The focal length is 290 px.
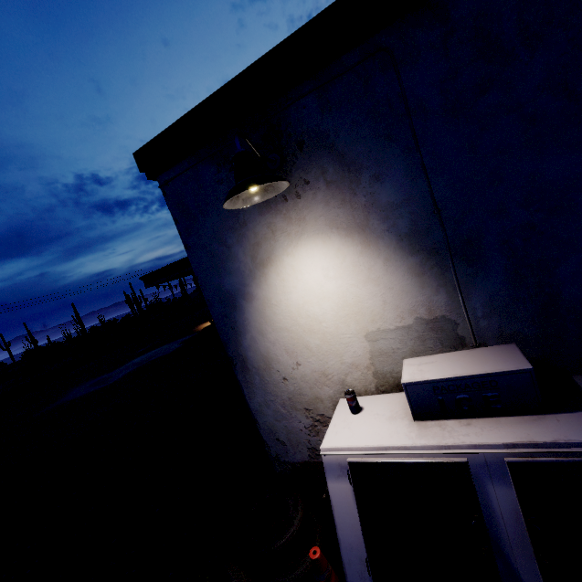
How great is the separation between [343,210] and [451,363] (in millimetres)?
1324

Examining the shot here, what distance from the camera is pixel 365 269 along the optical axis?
2.27 m

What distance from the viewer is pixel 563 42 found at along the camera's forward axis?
5.14ft

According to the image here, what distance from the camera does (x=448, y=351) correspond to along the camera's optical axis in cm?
219

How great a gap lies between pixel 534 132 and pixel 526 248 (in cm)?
67

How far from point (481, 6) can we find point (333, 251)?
1.64 m

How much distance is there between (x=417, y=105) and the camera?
6.18ft

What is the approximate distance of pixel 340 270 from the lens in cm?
235

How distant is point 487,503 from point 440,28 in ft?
9.02

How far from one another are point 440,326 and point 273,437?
80.3 inches

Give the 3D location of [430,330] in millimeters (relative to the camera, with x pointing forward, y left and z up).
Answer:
(2200, -1055, -295)

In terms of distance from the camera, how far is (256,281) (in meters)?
2.69

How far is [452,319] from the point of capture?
212cm

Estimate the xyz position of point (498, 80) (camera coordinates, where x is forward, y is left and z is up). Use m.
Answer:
(1.70, -1.21, 1.23)

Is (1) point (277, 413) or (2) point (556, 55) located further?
(1) point (277, 413)

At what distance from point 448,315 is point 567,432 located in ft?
2.88

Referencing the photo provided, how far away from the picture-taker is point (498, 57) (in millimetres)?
1679

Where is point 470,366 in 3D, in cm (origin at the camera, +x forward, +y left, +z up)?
(187, -115, -49)

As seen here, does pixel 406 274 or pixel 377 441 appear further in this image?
pixel 406 274

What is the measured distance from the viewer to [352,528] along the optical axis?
194 centimetres

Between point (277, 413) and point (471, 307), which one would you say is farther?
point (277, 413)
